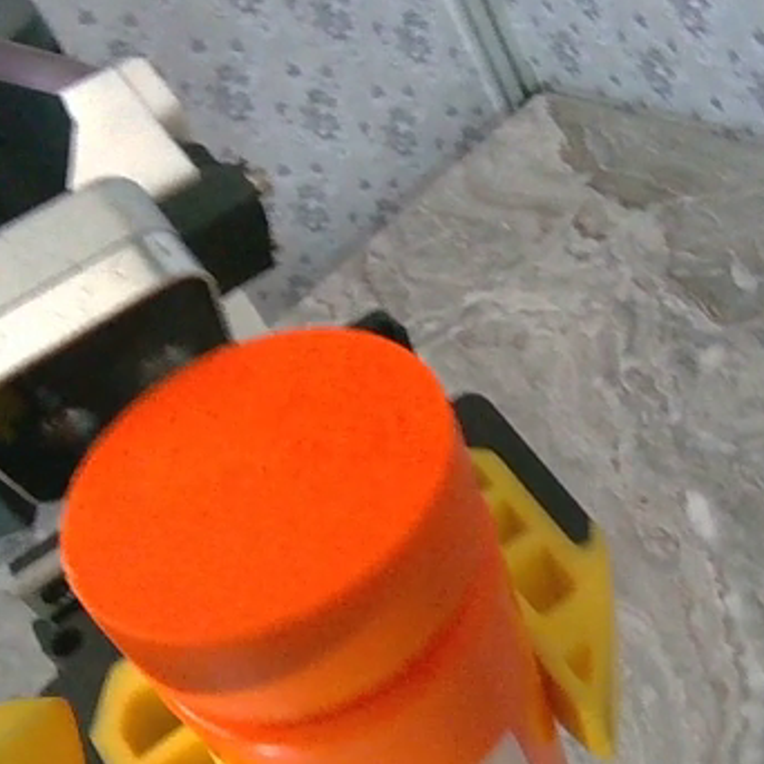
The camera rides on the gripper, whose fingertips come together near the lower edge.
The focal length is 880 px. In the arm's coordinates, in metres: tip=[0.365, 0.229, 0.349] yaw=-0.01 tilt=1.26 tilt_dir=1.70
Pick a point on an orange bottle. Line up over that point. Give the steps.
Orange bottle: pixel (280, 530)
Going straight down, the gripper lands: below the image
Offset right in the image ≈ -0.011 m
Offset up in the image ≈ 0.017 m
Image right, in the arm's axes = (cos(yaw), sin(yaw)) = (cos(-0.01), sin(-0.01)) = (1.000, -0.010)
Image up, in the arm's axes = (-sin(yaw), cos(yaw)) = (0.010, 1.000)
Move = offset right * image right + offset up * image up = -0.011 * (1.000, -0.010) + 0.017 * (0.010, 1.000) = (-0.011, 0.017) m
New position = tip + move = (0.365, 0.229) + (-0.011, 0.017) = (0.354, 0.246) m
Distance to move = sqrt((-0.011)^2 + 0.017^2) = 0.02025 m
Lined up to begin with (within 0.02 m)? 0.02025 >= 0.02, so no
